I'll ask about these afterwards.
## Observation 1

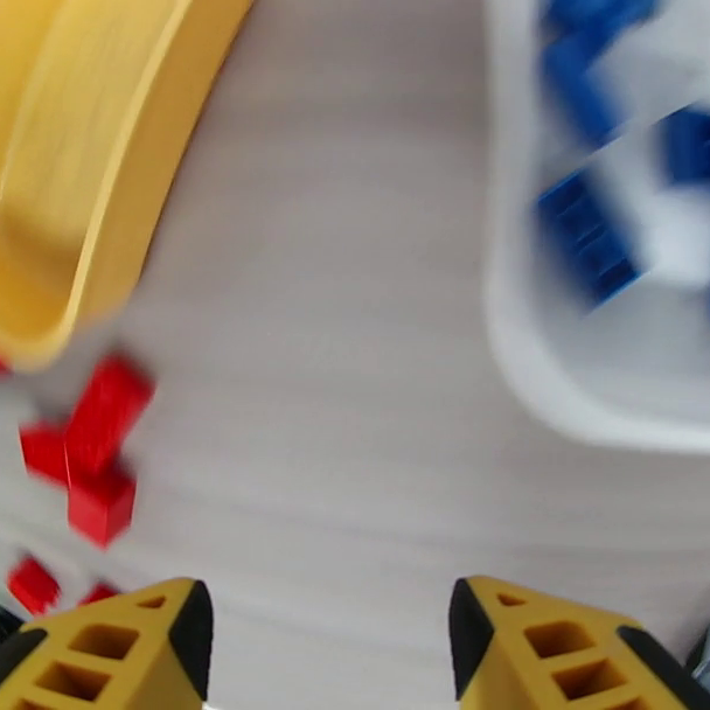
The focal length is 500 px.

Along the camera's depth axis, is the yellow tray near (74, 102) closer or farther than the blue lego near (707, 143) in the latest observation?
farther
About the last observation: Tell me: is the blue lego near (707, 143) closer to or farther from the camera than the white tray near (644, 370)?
closer
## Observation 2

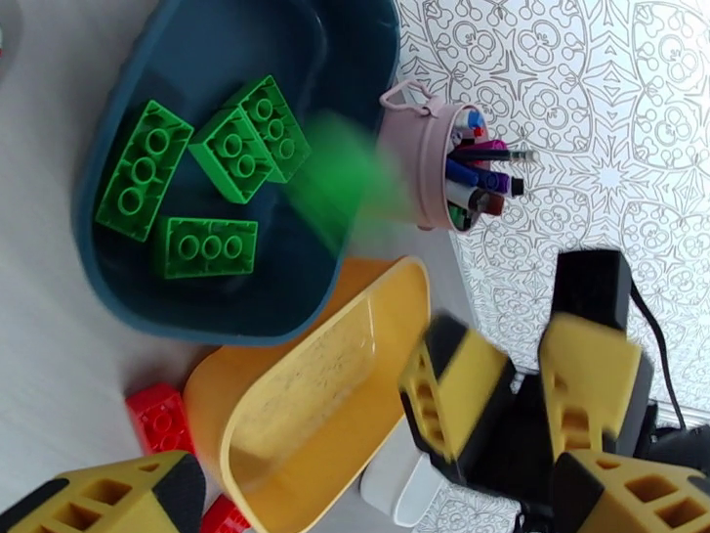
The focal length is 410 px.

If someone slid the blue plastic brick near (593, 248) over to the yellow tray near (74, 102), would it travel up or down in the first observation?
up
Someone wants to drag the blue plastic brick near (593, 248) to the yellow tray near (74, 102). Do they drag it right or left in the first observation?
left
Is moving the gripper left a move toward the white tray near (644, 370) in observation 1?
no
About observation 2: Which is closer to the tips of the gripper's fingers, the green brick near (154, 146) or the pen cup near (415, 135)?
green brick
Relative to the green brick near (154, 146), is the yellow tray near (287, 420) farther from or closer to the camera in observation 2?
farther
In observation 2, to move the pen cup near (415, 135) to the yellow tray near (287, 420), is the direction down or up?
down
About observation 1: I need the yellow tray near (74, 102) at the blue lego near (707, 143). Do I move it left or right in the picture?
right
